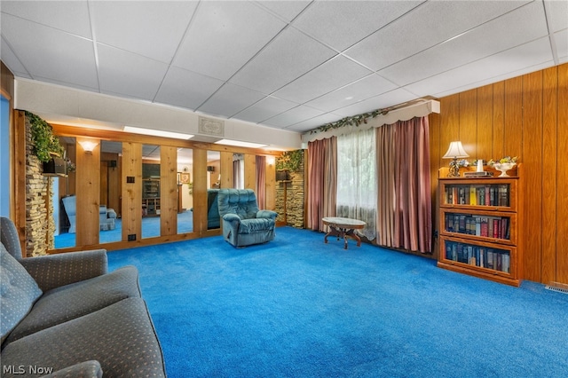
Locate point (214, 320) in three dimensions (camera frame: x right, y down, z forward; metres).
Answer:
(-0.58, 1.10, 1.96)

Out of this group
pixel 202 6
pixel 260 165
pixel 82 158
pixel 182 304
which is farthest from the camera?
pixel 260 165

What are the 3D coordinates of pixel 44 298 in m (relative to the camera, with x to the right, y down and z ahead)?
(-1.40, 0.64, 1.37)

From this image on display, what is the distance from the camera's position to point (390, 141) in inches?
163

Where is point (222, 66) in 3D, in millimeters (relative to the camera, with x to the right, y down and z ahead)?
(-714, -1412, 2711)

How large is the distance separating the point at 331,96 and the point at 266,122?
6.09 ft

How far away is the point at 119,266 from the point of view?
3.28 m

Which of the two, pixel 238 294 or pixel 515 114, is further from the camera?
pixel 515 114

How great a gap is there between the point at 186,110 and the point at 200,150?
0.98 metres

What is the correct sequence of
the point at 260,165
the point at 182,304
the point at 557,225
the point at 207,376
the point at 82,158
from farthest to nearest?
the point at 260,165, the point at 82,158, the point at 557,225, the point at 182,304, the point at 207,376

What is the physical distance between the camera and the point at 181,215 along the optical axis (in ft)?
26.1

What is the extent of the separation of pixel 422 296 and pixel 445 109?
9.17ft

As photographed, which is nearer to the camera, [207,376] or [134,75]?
[207,376]

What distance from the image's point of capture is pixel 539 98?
2770mm

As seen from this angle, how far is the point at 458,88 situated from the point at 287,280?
11.5ft

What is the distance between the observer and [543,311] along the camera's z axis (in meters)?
2.12

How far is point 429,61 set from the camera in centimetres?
260

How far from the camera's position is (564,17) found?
192cm

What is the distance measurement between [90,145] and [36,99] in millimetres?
977

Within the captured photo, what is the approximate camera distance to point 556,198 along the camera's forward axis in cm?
268

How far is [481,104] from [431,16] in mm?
1981

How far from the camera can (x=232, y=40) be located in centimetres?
222

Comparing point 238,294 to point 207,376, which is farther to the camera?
point 238,294
